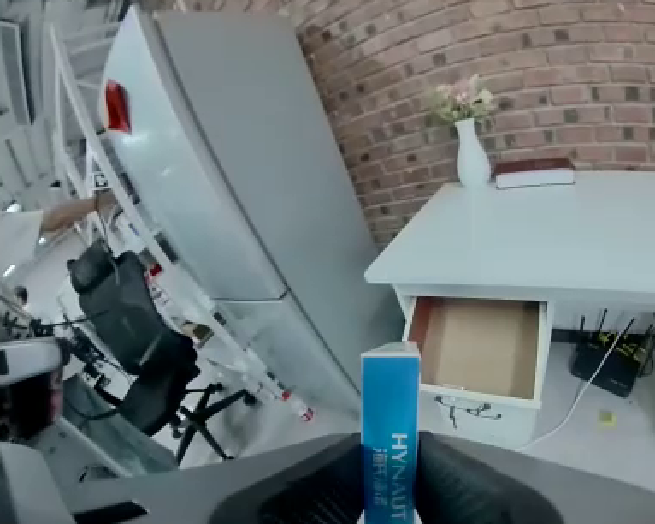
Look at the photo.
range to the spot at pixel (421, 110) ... 839mm.
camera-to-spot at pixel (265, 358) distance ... 1237mm.
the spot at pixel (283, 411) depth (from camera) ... 1300mm.
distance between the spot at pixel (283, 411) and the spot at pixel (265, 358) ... 349mm.
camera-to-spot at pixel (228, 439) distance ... 1308mm.
